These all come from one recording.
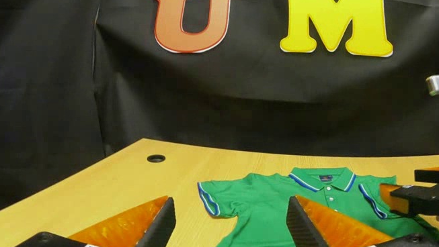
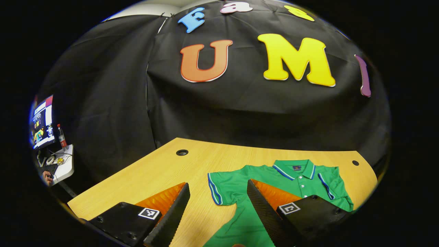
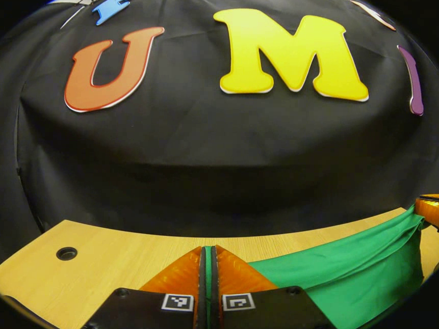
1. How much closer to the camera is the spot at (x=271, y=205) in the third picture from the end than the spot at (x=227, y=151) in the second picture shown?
69 mm.
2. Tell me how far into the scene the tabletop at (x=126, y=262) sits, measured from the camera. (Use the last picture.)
189 mm.
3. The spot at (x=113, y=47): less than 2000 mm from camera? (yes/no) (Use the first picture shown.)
Yes.
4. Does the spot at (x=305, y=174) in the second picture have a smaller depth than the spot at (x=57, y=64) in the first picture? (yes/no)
Yes.
